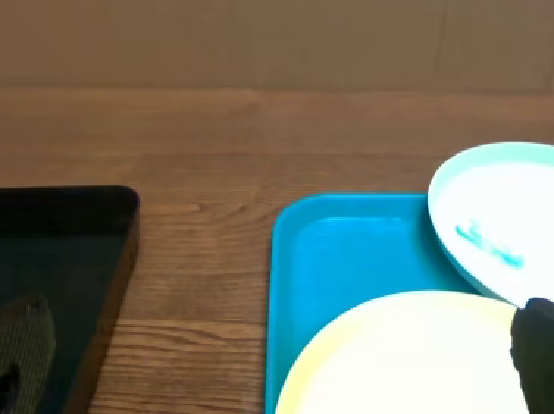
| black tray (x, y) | (6, 223) |
